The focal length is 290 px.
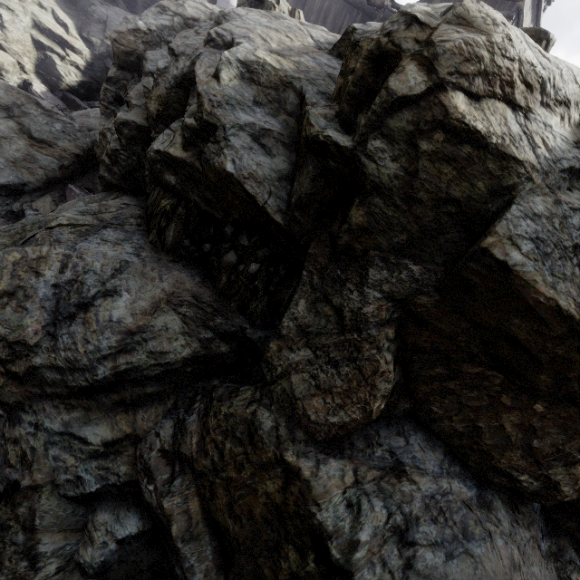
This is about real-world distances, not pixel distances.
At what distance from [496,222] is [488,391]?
1.53m

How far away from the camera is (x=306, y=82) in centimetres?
355

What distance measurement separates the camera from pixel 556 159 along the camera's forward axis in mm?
2102

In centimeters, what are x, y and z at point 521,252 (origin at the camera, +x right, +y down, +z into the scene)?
(152, -25, 190)

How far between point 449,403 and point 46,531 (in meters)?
3.76

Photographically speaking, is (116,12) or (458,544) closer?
(458,544)

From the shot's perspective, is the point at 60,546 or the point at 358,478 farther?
the point at 60,546

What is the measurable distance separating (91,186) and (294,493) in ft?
25.4

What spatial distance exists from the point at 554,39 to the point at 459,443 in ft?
16.0

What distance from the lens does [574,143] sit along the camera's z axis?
2.23 m

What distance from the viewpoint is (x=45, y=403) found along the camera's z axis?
2.80m

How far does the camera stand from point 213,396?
3.01 metres

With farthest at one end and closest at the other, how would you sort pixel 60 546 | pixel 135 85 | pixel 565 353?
pixel 135 85 → pixel 60 546 → pixel 565 353

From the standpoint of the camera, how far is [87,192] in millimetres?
6500

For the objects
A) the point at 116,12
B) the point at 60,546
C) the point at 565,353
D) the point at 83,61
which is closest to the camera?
the point at 565,353

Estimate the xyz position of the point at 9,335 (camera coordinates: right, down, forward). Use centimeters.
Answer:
(-270, 44, 279)

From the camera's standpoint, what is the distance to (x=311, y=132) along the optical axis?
2451 millimetres

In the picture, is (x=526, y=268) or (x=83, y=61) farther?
(x=83, y=61)

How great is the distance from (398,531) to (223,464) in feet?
4.79

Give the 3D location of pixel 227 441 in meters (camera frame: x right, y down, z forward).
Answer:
(-0.56, 1.37, 2.62)

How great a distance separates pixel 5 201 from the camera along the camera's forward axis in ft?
20.6

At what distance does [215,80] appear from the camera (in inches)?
137

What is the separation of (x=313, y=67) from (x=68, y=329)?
4187 mm
